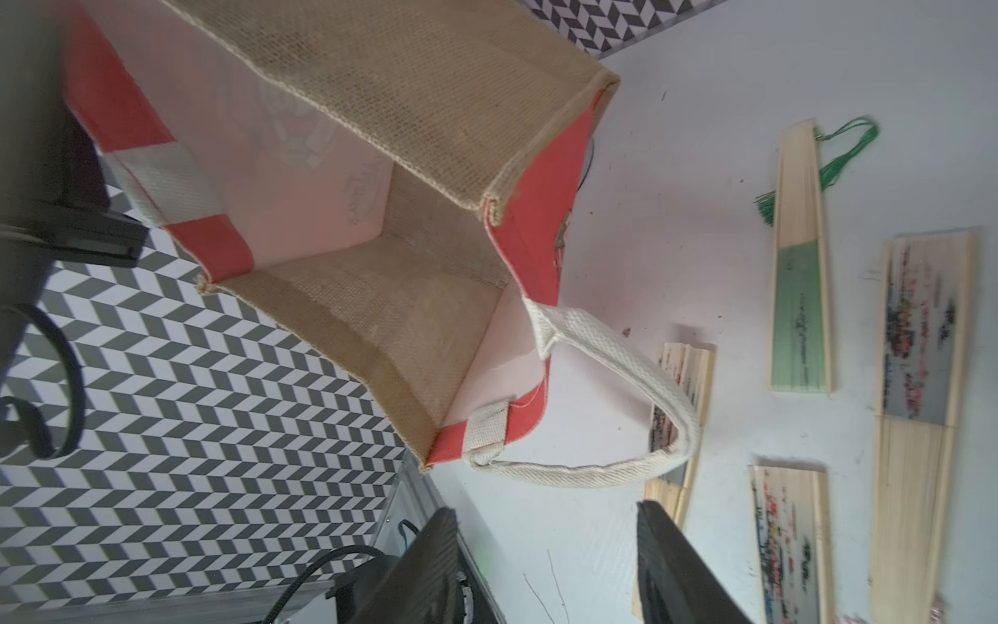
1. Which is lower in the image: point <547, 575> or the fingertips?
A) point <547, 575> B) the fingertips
A
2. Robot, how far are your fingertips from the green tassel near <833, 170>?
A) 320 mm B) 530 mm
A
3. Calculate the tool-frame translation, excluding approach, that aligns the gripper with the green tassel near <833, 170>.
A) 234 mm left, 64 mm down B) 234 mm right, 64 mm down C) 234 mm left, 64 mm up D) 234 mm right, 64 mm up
D
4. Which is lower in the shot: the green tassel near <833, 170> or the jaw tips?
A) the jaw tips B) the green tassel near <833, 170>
A
